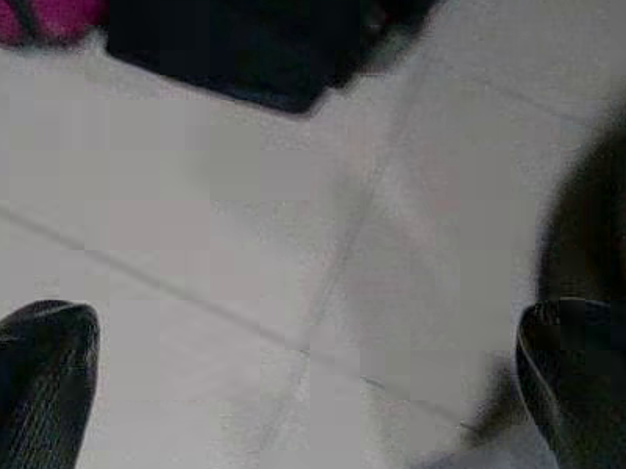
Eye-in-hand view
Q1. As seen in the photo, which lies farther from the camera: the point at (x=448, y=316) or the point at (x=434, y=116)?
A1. The point at (x=434, y=116)

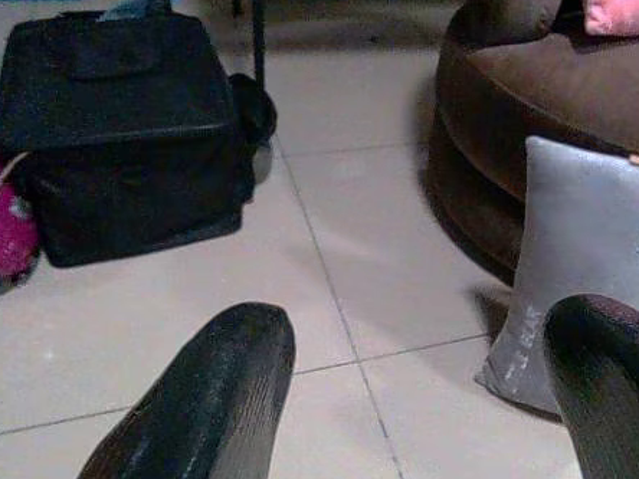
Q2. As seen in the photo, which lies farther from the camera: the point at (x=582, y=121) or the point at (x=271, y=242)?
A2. The point at (x=271, y=242)

